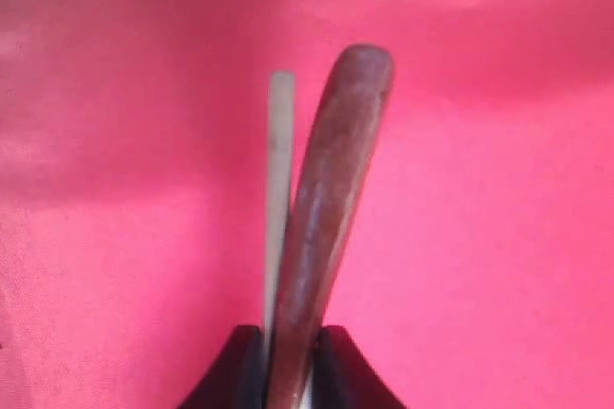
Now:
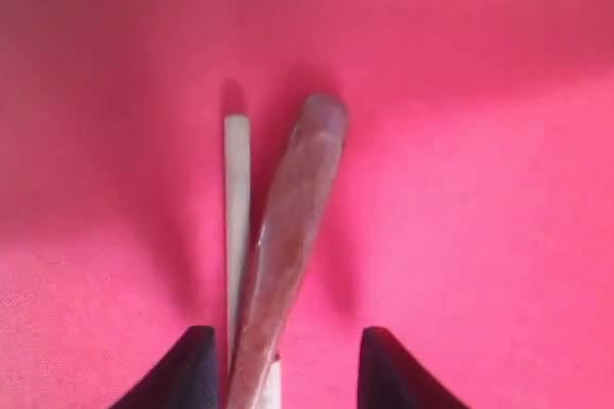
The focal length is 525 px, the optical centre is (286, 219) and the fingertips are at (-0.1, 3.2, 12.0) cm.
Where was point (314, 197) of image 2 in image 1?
[349, 157]
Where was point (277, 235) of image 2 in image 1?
[314, 202]
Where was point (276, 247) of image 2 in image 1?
[311, 211]
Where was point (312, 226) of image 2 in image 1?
[347, 190]
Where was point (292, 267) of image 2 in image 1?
[327, 235]
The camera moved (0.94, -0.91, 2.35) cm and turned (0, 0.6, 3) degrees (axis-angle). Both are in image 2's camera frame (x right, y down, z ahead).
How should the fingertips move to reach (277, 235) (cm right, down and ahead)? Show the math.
Same point in image 1: (314, 202)
Lens distortion: small
Corrected for the turn = (314, 202) rotated by (0, -0.6, -3) degrees = (308, 201)
Disparity in y = 201 - 235 = -34 px
Pixels from centre = 201 - 219 = -18 px
Depth = (focal length * move down - pixels from centre * move ahead) / disparity = (525 * (-0.91) - (-18) * 2.35) / (-34) = (-477.75 - (-42.3)) / (-34) = -435.45 / (-34) = 12.8 cm
Right of the camera = (x - centre x) * depth / focal length = (277 - 286) * 12.8 / 525 = -0.2 cm
Down from the camera = (y - centre y) * depth / focal length = (235 - 219) * 12.8 / 525 = 0.4 cm
Offset = (right, down, depth) - fingertips = (-0.2, 0.4, 12.8) - (-0.1, 3.2, 12.0) = (-0.1, -2.8, 0.8) cm
If I closed now, would that point be between the fingertips? no
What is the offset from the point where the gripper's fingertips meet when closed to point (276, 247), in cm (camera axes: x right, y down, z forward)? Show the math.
Same point in image 1: (311, 211)
Lens distortion: small
Corrected for the turn = (311, 211) rotated by (0, -0.6, -3) degrees = (305, 210)
Disparity in y = 210 - 247 = -37 px
Pixels from centre = 210 - 219 = -9 px
Depth = (focal length * move down - pixels from centre * move ahead) / disparity = (525 * (-0.91) - (-9) * 2.35) / (-37) = (-477.75 - (-21.15)) / (-37) = -456.6 / (-37) = 12.3 cm
Right of the camera = (x - centre x) * depth / focal length = (276 - 286) * 12.3 / 525 = -0.2 cm
Down from the camera = (y - centre y) * depth / focal length = (247 - 219) * 12.3 / 525 = 0.7 cm
Offset = (right, down, depth) - fingertips = (-0.2, 0.7, 12.3) - (-0.1, 3.2, 12.0) = (-0.1, -2.5, 0.3) cm
If I closed now, would that point be between the fingertips? no
